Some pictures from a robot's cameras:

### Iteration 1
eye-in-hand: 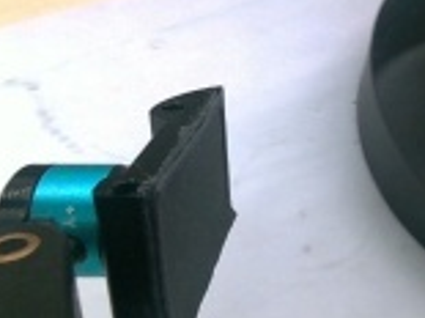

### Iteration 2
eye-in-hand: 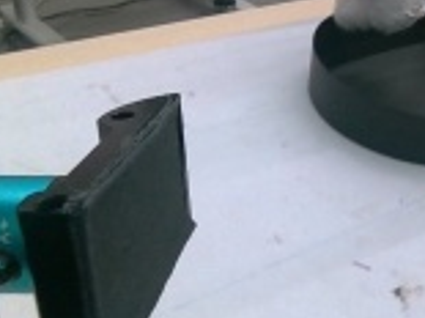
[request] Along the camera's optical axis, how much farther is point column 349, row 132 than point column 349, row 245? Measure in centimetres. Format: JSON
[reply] {"answer_cm": 6.0}
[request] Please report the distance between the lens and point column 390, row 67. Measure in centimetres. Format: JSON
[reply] {"answer_cm": 38.7}
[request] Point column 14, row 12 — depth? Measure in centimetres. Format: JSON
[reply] {"answer_cm": 180.4}
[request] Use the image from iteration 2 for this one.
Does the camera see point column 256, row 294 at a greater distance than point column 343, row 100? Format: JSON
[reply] {"answer": false}
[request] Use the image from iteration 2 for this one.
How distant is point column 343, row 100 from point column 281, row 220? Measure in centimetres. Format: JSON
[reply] {"answer_cm": 8.1}
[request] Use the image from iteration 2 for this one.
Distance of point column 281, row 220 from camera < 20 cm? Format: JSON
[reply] {"answer": false}
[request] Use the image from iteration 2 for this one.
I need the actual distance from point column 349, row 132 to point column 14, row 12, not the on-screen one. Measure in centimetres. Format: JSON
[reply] {"answer_cm": 165.8}
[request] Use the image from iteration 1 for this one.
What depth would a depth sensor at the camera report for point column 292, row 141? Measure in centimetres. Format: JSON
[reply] {"answer_cm": 21.6}
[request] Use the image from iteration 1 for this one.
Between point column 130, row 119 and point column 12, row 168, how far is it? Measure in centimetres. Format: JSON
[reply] {"answer_cm": 4.1}
